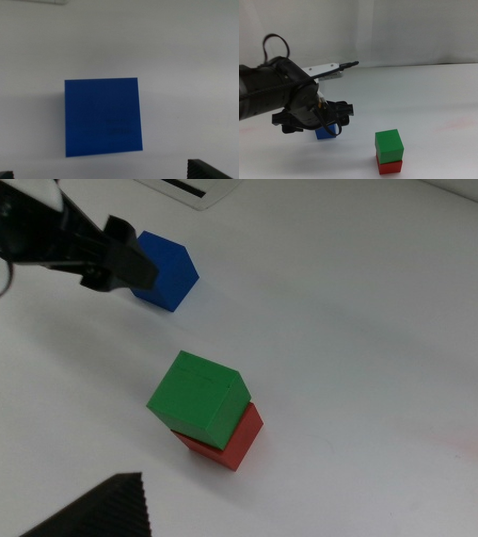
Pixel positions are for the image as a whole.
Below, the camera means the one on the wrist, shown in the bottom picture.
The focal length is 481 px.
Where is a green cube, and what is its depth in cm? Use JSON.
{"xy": [199, 399], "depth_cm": 33.8}
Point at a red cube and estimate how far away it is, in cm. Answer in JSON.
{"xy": [241, 441], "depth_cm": 39.7}
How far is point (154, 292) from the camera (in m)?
0.47
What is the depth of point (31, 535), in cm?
8.5
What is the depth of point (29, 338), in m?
0.49
